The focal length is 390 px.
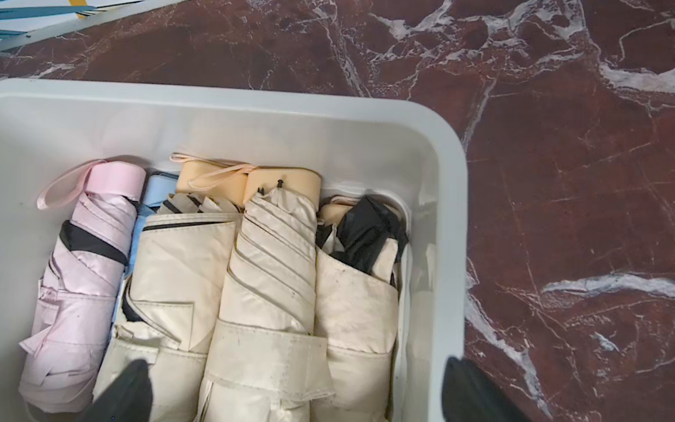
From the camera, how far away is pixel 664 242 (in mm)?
305

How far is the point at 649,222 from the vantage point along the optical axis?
309 millimetres

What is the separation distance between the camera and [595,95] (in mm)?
330

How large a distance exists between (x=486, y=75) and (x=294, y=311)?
24.8 cm

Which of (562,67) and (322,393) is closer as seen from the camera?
(322,393)

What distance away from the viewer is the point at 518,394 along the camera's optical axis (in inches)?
11.63

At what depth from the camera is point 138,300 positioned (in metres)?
0.232

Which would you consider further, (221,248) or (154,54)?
(154,54)

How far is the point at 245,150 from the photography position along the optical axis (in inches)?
9.84

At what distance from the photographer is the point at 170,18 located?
39.0 centimetres

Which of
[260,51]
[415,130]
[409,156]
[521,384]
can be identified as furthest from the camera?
[260,51]

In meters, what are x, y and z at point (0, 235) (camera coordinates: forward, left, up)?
(0.242, 0.223, -0.015)

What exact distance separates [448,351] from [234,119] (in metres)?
0.144

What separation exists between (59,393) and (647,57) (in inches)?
19.17

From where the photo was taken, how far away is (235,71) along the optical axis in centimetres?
36.8

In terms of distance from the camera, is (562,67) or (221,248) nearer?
(221,248)

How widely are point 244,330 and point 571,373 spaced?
220 mm

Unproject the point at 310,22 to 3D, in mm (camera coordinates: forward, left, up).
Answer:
(370, 28, 176)

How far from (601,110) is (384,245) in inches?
8.54

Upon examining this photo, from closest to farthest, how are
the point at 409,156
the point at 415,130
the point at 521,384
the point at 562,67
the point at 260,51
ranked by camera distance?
the point at 415,130 → the point at 409,156 → the point at 521,384 → the point at 562,67 → the point at 260,51

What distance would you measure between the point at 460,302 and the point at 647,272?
21.2 centimetres

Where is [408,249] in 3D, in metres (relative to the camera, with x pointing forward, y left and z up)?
(0.273, -0.045, -0.022)

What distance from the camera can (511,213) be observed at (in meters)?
0.319
